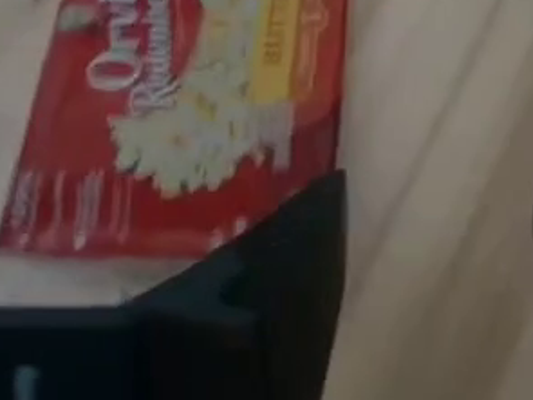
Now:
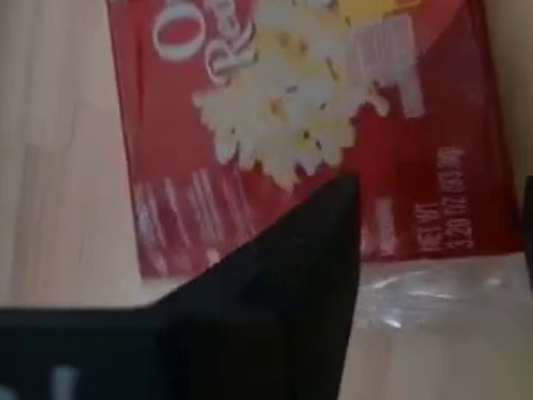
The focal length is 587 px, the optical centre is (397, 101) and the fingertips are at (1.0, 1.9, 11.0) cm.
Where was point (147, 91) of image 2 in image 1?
[67, 103]
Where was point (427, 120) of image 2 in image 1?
[287, 172]
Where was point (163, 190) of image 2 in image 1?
[53, 181]
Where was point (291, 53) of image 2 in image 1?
[203, 108]
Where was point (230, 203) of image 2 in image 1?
[114, 201]
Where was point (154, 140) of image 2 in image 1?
[60, 140]
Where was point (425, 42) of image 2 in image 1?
[299, 126]
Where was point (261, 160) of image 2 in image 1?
[153, 174]
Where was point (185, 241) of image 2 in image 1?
[56, 224]
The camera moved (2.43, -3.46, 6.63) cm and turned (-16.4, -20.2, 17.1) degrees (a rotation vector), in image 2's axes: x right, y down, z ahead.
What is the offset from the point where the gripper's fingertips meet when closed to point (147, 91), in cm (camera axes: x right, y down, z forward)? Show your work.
Same point in image 1: (67, 103)
Lens distortion: small
Without the rotation = (67, 103) rotated by (16.4, 20.2, -17.1) degrees = (287, 1)
Disparity in x = 287 - 147 = 140 px
Pixels from centre = 287 - 397 = -110 px
Depth = (focal length · move right - pixels from centre · move ahead) / disparity = (587 · 2.43 - (-110) · 6.63) / 140 = (1426.41 - (-729.3)) / 140 = 2155.71 / 140 = 15.4 cm
Right of the camera = (x - centre x) · depth / focal length = (147 - 397) · 15.4 / 587 = -6.6 cm
Down from the camera = (y - centre y) · depth / focal length = (91 - 101) · 15.4 / 587 = -0.3 cm
From the fingertips = (right, down, depth) - fingertips = (-6.6, -0.3, 15.4) - (1.0, 1.9, 11.0) = (-7.6, -2.2, 4.4) cm
Between the fingers? no
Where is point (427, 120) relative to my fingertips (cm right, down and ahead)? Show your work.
Same point in image 1: (287, 172)
Lens distortion: small
Without the rotation = (287, 172) rotated by (16.4, 20.2, -17.1) degrees = (495, 2)
Disparity in y = 2 - 120 = -118 px
Pixels from centre = 2 - 101 = -99 px
Depth = (focal length · move down - pixels from centre · move ahead) / disparity = (587 · (-3.46) - (-99) · 6.63) / (-118) = (-2031.02 - (-656.37)) / (-118) = -1374.65 / (-118) = 11.6 cm
Right of the camera = (x - centre x) · depth / focal length = (427 - 397) · 11.6 / 587 = 0.6 cm
Down from the camera = (y - centre y) · depth / focal length = (120 - 101) · 11.6 / 587 = 0.4 cm
From the fingertips = (right, down, depth) - fingertips = (0.6, 0.4, 11.6) - (1.0, 1.9, 11.0) = (-0.4, -1.5, 0.6) cm
Between the fingers? maybe
